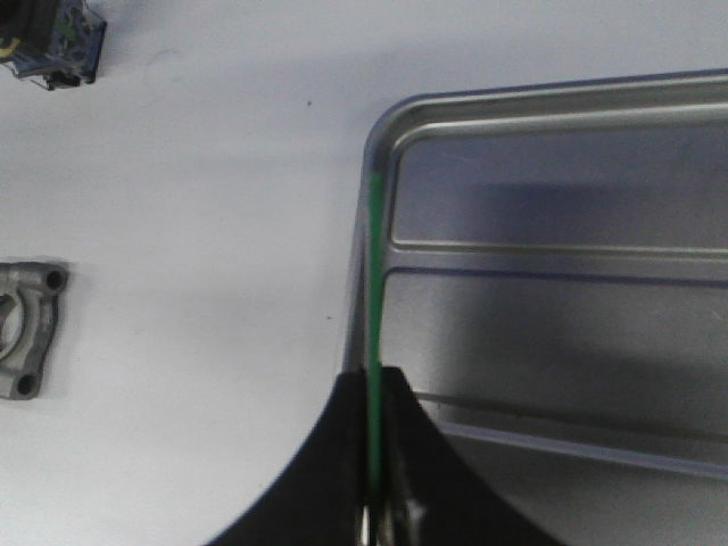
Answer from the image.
Of the point at <407, 166> and the point at <644, 143>, the more remote from the camera is the point at <407, 166>.
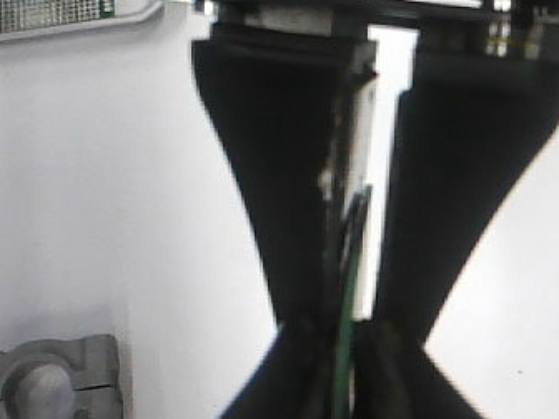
Of the point at <300, 345> and the point at <162, 133>, the more remote from the camera is the point at <162, 133>.
